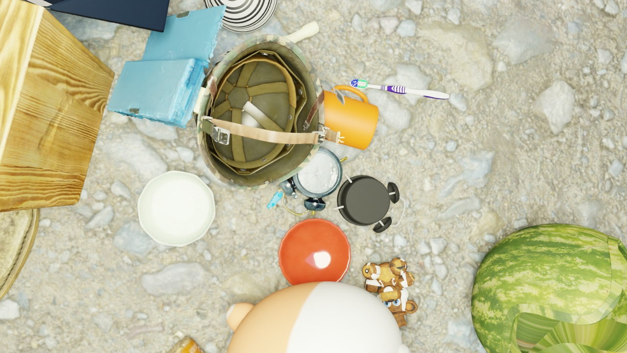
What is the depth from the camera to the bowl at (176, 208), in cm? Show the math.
Opposite edges: (137, 208), (215, 208)
Actual span parallel to the image plane ≈ 12.5 cm
Span in pixels = 215 − 137 = 78 px
Focal length ≈ 450 px
Distance from the camera = focal length × actual span / span in pixels = 450 × 12.5 / 78 = 72.1 cm
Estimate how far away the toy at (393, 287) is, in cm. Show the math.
Opposite edges: (392, 259), (404, 326)
Actual span parallel to the image plane ≈ 11.6 cm
Span in pixels = √((404 − 392)² + (326 − 259)²) = 68 px
Distance from the camera = focal length × actual span / span in pixels = 450 × 11.6 / 68 = 76.8 cm
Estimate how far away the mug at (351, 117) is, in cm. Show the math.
Opposite edges: (351, 86), (351, 147)
Actual span parallel to the image plane ≈ 10.2 cm
Span in pixels = 147 − 86 = 61 px
Distance from the camera = focal length × actual span / span in pixels = 450 × 10.2 / 61 = 75.2 cm
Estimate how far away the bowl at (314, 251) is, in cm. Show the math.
Opposite edges: (278, 251), (351, 251)
Actual span parallel to the image plane ≈ 12.3 cm
Span in pixels = 351 − 278 = 73 px
Distance from the camera = focal length × actual span / span in pixels = 450 × 12.3 / 73 = 75.8 cm
